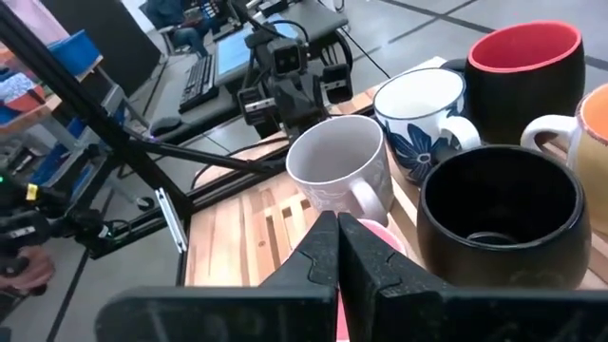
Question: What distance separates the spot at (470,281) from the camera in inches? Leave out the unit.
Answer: 7.7

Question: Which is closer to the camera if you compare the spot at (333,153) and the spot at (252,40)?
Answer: spot at (333,153)

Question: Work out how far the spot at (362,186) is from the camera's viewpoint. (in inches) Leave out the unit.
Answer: 10.5

